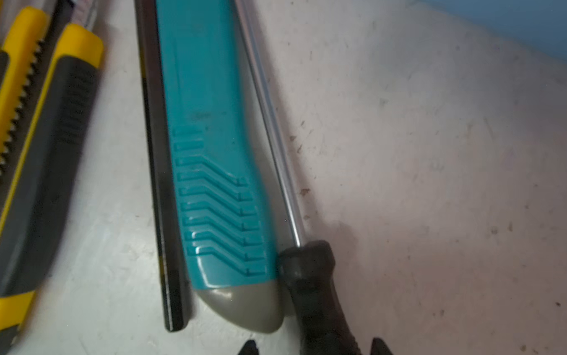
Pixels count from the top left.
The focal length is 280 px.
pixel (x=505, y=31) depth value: 0.098 m
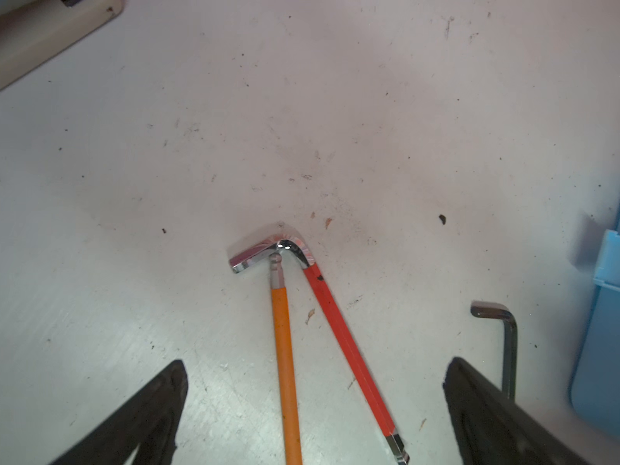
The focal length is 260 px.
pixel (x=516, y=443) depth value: 0.060 m
